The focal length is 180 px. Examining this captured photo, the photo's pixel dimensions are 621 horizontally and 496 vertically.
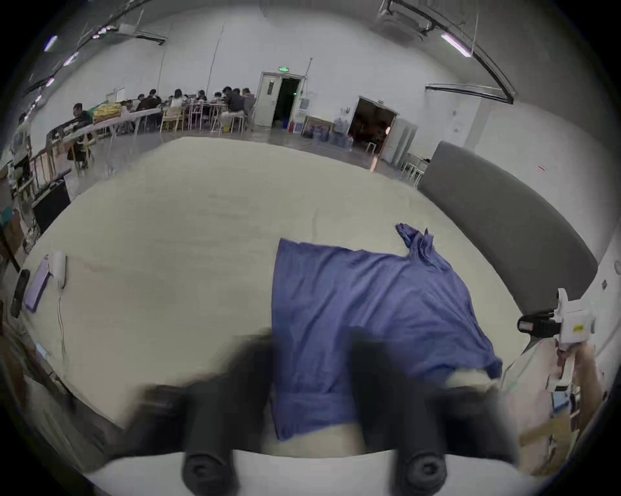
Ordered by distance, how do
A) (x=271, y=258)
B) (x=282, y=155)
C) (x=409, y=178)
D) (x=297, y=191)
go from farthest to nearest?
(x=409, y=178)
(x=282, y=155)
(x=297, y=191)
(x=271, y=258)

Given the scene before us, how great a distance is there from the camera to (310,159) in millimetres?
1103

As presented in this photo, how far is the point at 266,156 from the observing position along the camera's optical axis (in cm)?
93.2

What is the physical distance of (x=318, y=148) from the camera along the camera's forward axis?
4507mm

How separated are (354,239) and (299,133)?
6.62 meters

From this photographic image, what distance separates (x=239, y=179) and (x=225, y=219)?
0.28 metres

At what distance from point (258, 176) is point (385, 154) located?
703.3 cm

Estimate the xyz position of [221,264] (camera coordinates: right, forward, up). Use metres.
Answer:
(-0.172, 0.327, -0.031)

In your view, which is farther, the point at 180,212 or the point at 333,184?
the point at 333,184

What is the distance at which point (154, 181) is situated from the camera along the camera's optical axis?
48.6 cm

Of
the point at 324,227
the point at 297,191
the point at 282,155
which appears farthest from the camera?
the point at 282,155

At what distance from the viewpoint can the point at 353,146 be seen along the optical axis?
6.66 meters

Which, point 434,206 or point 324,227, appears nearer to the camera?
point 324,227

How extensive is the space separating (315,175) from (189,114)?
5.24 m

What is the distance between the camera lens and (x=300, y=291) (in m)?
0.33

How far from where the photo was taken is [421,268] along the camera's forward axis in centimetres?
47.0

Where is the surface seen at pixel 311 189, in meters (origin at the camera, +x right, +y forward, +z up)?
(0.005, 0.709, 0.236)

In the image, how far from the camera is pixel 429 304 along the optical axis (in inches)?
14.60

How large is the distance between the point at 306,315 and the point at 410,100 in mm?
8363

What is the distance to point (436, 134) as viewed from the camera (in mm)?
5663

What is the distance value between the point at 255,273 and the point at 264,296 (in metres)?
0.06

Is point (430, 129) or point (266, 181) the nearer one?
point (266, 181)

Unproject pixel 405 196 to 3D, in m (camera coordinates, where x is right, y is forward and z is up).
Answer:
(0.609, 1.062, 0.335)
